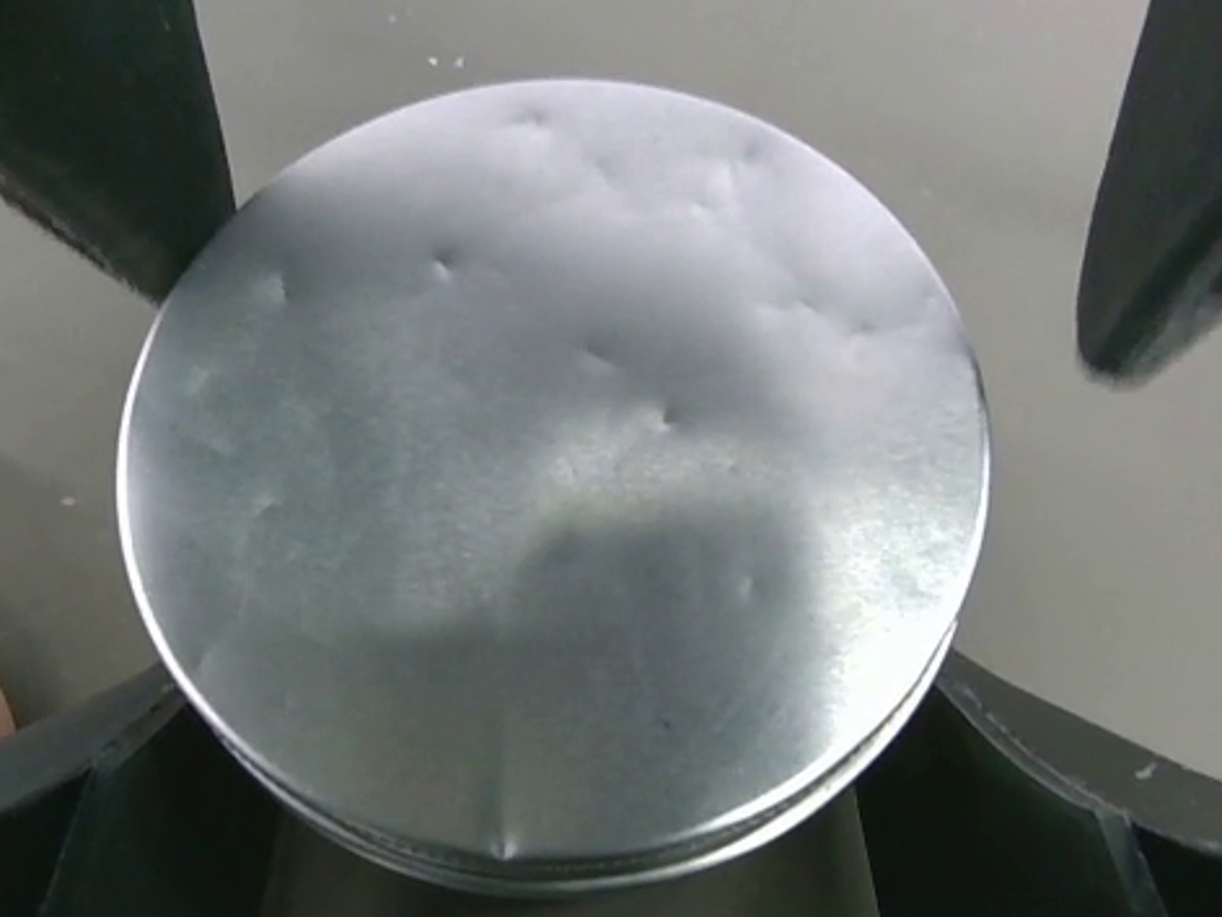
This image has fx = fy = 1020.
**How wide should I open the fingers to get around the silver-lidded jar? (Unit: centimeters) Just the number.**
7.7

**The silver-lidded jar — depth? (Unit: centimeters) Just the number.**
9.1

